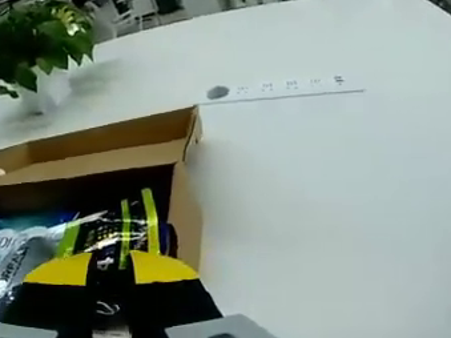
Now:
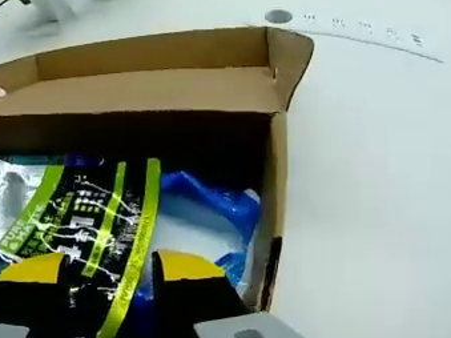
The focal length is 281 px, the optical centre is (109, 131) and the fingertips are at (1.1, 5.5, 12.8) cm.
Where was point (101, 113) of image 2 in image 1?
[73, 177]
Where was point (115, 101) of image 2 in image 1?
[83, 171]
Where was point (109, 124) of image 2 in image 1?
[79, 185]
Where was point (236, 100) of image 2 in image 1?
[155, 160]
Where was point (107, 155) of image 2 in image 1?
[80, 207]
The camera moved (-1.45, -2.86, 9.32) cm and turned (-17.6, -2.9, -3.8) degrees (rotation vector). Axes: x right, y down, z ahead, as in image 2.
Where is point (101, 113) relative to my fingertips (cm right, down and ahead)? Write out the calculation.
Match in image 1: (73, 177)
Lens distortion: small
Without the rotation = (73, 177) rotated by (17.6, 2.9, 3.8) degrees = (87, 88)
Parallax in y = 88 − 113 = -25 px
Pixels from centre = 88 − 131 = -43 px
Depth = (focal length × move down − pixels from centre × move ahead) / parallax = (281 × (-2.86) − (-43) × 9.32) / (-25) = (-803.66 − (-400.76)) / (-25) = -402.9 / (-25) = 16.1 cm
Right of the camera = (x − centre x) × depth / focal length = (101 − 109) × 16.1 / 281 = -0.5 cm
Down from the camera = (y − centre y) × depth / focal length = (113 − 131) × 16.1 / 281 = -1.0 cm
From the fingertips = (right, down, depth) − fingertips = (-0.5, -1.0, 16.1) − (1.1, 5.5, 12.8) = (-1.6, -6.5, 3.3) cm
Between the fingers? no
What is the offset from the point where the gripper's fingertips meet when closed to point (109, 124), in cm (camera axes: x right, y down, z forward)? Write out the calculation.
Match in image 1: (79, 185)
Lens distortion: too large to triangulate
Depth by eye ≈ 16.9 cm
Right of the camera = (x − centre x) × depth / focal length = (109 − 109) × 16.9 / 281 = 0.0 cm
Down from the camera = (y − centre y) × depth / focal length = (124 − 131) × 16.9 / 281 = -0.4 cm
From the fingertips = (right, down, depth) − fingertips = (0.0, -0.4, 16.9) − (1.1, 5.5, 12.8) = (-1.1, -5.9, 4.1) cm
Between the fingers? no
